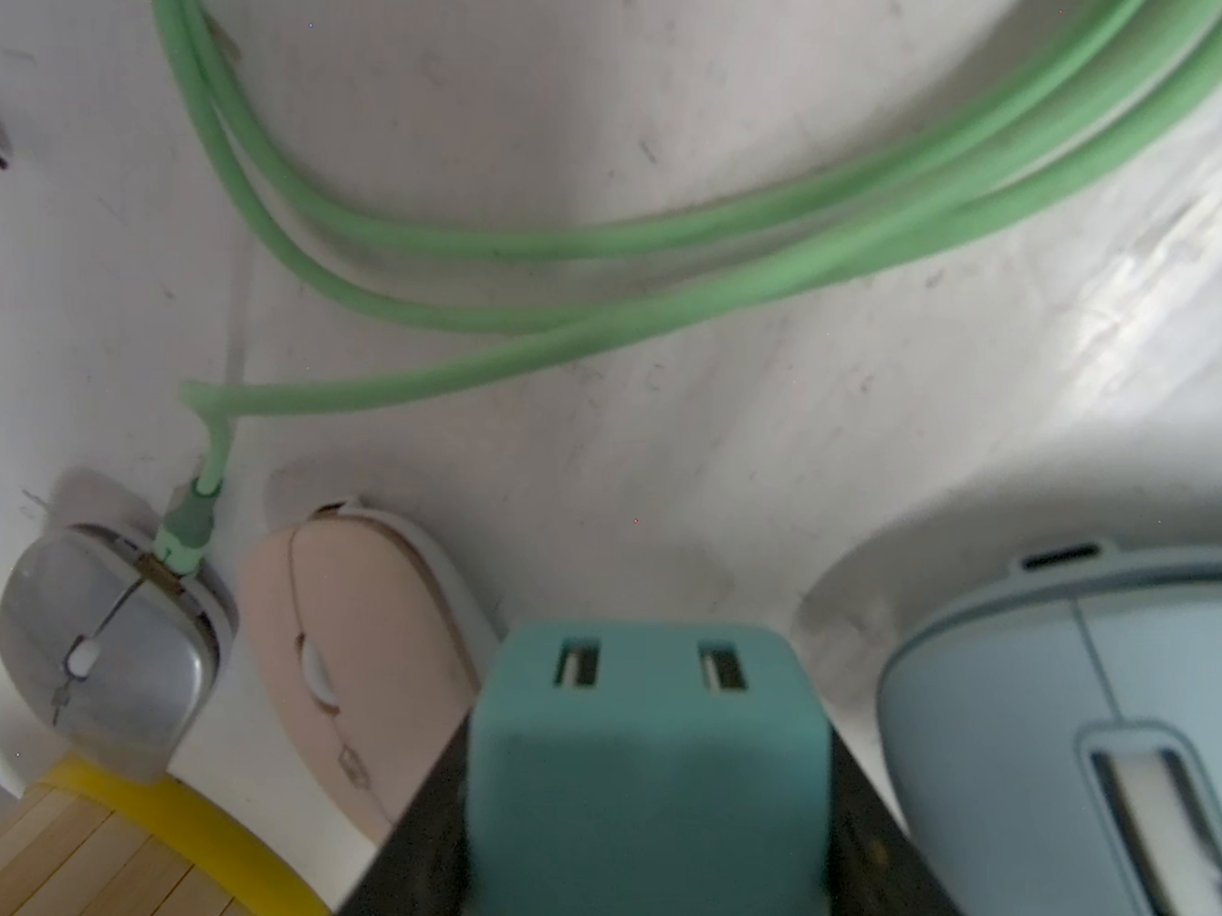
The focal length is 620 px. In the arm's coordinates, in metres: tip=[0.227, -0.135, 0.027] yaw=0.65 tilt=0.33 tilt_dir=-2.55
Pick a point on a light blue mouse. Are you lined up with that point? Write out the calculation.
Light blue mouse: pixel (1193, 744)
Going straight down, the gripper lands at: (676, 630)
Offset right in the image ≈ 0.060 m
Offset up in the image ≈ 0.029 m, ignoring height (the point only appears below the landing spot because of the viewpoint)
Image right, in the arm's axes = (cos(yaw), sin(yaw)) = (cos(0.65), sin(0.65)) = (0.796, 0.605)
Image up, in the arm's axes = (-sin(yaw), cos(yaw)) = (-0.605, 0.796)
Move = offset right × image right + offset up × image up = 0.060 × (0.796, 0.605) + 0.029 × (-0.605, 0.796) = (0.030, 0.059) m
Target = tip + move = (0.227, -0.135) + (0.030, 0.059) = (0.257, -0.076) m
Distance to move = √(0.030² + 0.059²) = 0.066 m
Lined up (within 0.02 m)? 0.066 ≥ 0.02, so no
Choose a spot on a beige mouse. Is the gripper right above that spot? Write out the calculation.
Beige mouse: pixel (360, 669)
Going straight down, the gripper lands at: (676, 630)
Offset right in the image ≈ -0.055 m
Offset up in the image ≈ -0.007 m
Image right, in the arm's axes = (cos(yaw), sin(yaw)) = (cos(0.65), sin(0.65)) = (0.796, 0.605)
Image up, in the arm's axes = (-sin(yaw), cos(yaw)) = (-0.605, 0.796)
Move = offset right × image right + offset up × image up = -0.055 × (0.796, 0.605) + (-0.007) × (-0.605, 0.796) = (-0.040, -0.039) m
Target = tip + move = (0.227, -0.135) + (-0.040, -0.039) = (0.187, -0.174) m
Distance to move = √((-0.040)² + (-0.039)²) = 0.056 m
Lined up (within 0.02 m)? 0.056 ≥ 0.02, so no
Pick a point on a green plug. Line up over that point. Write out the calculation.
Green plug: pixel (189, 526)
Going straight down, the gripper lands at: (676, 630)
Offset right in the image ≈ -0.116 m
Offset up in the image ≈ -0.004 m
Image right, in the arm's axes = (cos(yaw), sin(yaw)) = (cos(0.65), sin(0.65)) = (0.796, 0.605)
Image up, in the arm's axes = (-sin(yaw), cos(yaw)) = (-0.605, 0.796)
Move = offset right × image right + offset up × image up = -0.116 × (0.796, 0.605) + (-0.004) × (-0.605, 0.796) = (-0.090, -0.073) m
Target = tip + move = (0.227, -0.135) + (-0.090, -0.073) = (0.137, -0.208) m
Distance to move = √((-0.090)² + (-0.073)²) = 0.116 m
Lined up before moving (within 0.02 m)? 0.116 ≥ 0.02, so no
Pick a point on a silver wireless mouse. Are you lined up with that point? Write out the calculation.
Silver wireless mouse: pixel (103, 650)
Going straight down, the gripper lands at: (676, 630)
Offset right in the image ≈ -0.139 m
Offset up in the image ≈ -0.034 m
Image right, in the arm's axes = (cos(yaw), sin(yaw)) = (cos(0.65), sin(0.65)) = (0.796, 0.605)
Image up, in the arm's axes = (-sin(yaw), cos(yaw)) = (-0.605, 0.796)
Move = offset right × image right + offset up × image up = -0.139 × (0.796, 0.605) + (-0.034) × (-0.605, 0.796) = (-0.090, -0.111) m
Target = tip + move = (0.227, -0.135) + (-0.090, -0.111) = (0.137, -0.246) m
Distance to move = √((-0.090)² + (-0.111)²) = 0.143 m
Lined up (within 0.02 m)? 0.143 ≥ 0.02, so no
